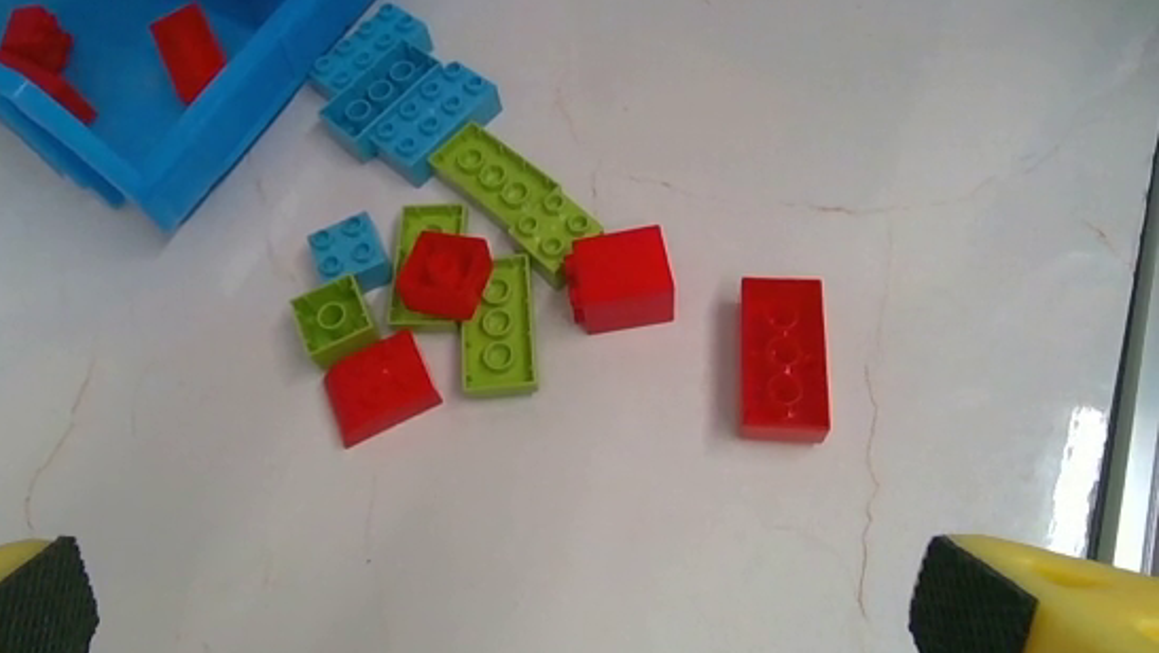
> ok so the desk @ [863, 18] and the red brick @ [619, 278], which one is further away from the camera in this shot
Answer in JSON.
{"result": "desk"}
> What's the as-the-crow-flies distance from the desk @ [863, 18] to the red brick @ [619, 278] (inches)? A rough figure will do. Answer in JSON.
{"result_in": 8}
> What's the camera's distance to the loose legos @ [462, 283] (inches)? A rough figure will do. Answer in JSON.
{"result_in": 14}
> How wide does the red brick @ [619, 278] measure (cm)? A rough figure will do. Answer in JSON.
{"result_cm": 4}
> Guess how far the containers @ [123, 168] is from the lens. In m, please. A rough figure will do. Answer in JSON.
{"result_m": 0.38}
